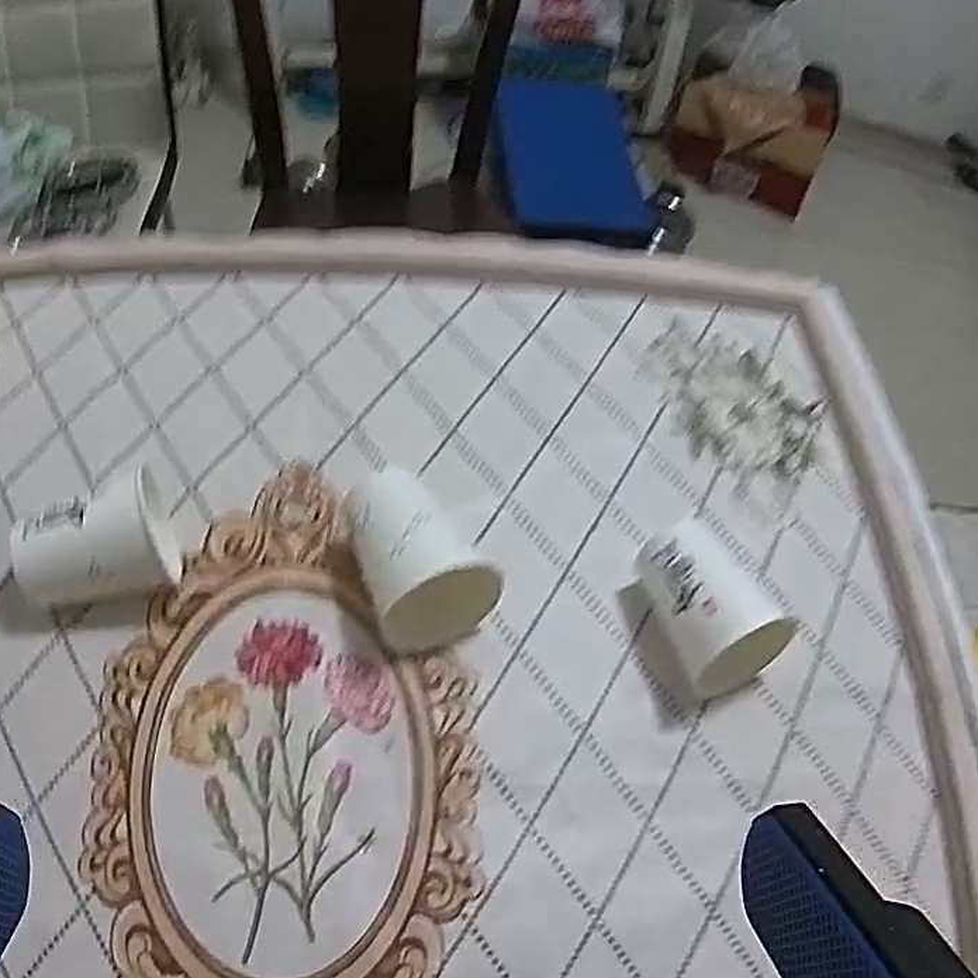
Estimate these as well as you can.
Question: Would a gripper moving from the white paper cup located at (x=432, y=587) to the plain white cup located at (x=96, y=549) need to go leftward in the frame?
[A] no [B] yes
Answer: [B]

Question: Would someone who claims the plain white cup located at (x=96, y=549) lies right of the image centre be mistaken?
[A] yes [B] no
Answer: [A]

